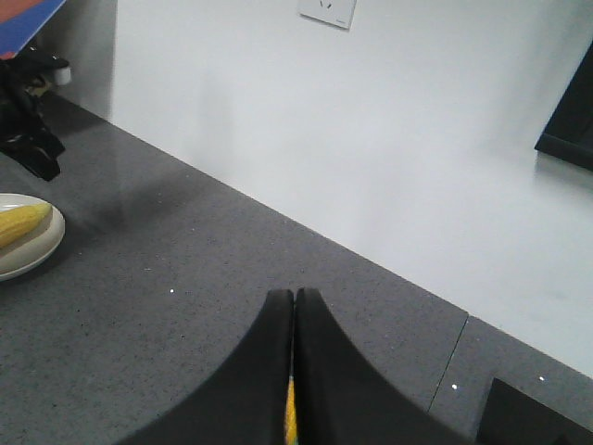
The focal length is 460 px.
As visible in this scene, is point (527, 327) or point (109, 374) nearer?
point (109, 374)

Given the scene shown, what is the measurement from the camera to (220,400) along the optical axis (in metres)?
0.069

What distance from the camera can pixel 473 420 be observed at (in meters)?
0.586

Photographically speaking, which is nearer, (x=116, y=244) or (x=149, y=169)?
(x=116, y=244)

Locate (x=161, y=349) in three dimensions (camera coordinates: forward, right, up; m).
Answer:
(0.581, -0.172, -0.177)

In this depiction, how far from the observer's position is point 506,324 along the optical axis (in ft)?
2.352

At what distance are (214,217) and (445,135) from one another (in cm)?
41.3

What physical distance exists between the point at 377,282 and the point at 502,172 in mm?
262

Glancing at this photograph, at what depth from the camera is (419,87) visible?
641mm

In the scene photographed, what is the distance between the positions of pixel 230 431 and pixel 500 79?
24.25 inches

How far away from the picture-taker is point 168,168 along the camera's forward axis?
925 mm

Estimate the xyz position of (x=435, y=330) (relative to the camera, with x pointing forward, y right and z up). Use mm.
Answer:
(699, 205, -184)

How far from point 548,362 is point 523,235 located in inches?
7.99

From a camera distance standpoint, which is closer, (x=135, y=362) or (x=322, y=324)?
(x=322, y=324)

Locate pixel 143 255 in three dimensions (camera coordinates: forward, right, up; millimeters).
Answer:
(710, -239, -72)

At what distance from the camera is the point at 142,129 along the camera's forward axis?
0.983 metres

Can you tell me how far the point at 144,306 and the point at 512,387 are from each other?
1.681 feet

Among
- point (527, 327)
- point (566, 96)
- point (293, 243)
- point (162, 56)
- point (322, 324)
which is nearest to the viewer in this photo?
point (322, 324)

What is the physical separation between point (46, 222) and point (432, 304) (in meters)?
0.614

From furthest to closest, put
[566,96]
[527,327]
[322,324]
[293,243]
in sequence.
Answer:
[293,243], [527,327], [566,96], [322,324]

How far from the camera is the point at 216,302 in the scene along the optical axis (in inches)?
26.00

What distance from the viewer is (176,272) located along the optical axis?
2.279 ft

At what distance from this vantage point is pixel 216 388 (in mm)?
72
